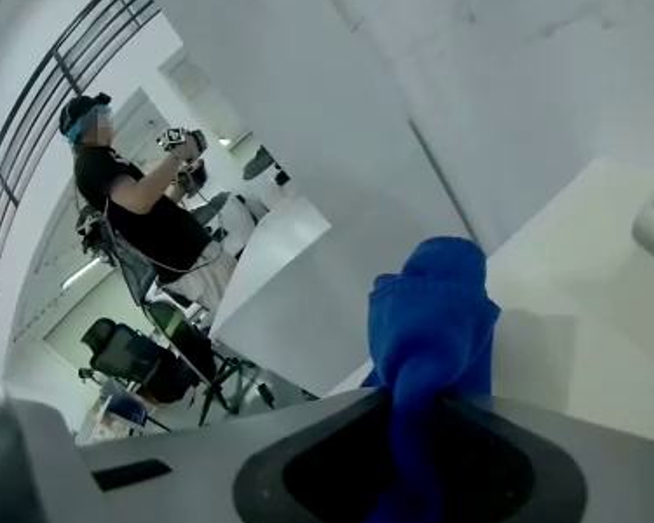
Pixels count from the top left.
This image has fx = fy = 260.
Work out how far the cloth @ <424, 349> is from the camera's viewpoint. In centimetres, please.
9.2 centimeters
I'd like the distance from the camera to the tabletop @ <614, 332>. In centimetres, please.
7.6 centimeters
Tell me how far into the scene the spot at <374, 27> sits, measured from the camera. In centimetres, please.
34.5 centimeters
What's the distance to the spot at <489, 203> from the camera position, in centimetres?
40.1 centimeters
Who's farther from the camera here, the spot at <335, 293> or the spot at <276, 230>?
the spot at <276, 230>
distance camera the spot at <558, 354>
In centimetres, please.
9.4 centimeters
